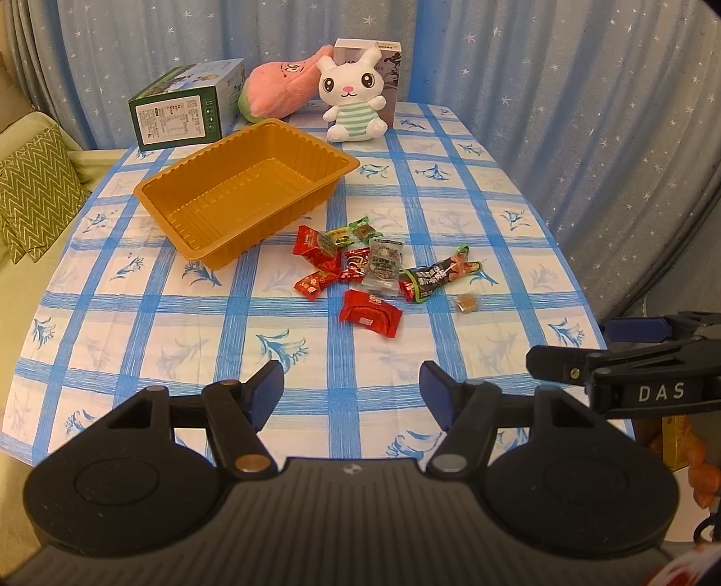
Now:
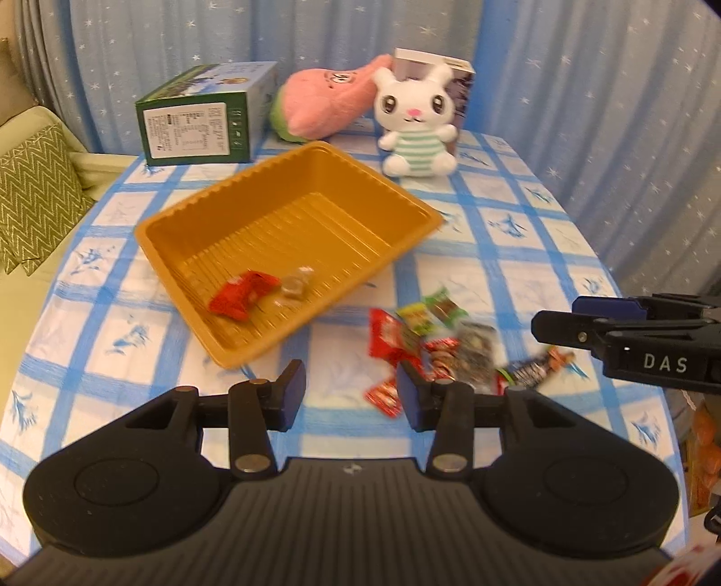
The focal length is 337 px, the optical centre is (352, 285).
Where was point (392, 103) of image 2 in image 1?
[330, 83]
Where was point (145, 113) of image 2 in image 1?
[137, 108]
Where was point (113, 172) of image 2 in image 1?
[107, 165]
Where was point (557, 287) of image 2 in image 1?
[473, 216]
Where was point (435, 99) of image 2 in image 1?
[364, 77]
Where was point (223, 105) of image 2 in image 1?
[198, 97]
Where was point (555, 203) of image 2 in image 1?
[486, 155]
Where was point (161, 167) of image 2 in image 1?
[151, 151]
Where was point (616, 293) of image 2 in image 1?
[538, 223]
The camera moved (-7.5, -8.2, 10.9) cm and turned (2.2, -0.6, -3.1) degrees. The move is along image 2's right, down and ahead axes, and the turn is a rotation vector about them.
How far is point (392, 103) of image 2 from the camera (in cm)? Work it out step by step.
Same point in image 1: (330, 83)
Lens distortion: too large to triangulate
Depth by eye ≈ 45.3 cm
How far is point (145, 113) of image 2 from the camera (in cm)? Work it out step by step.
Same point in image 1: (137, 108)
Lens distortion: too large to triangulate
Depth by eye ≈ 42.3 cm
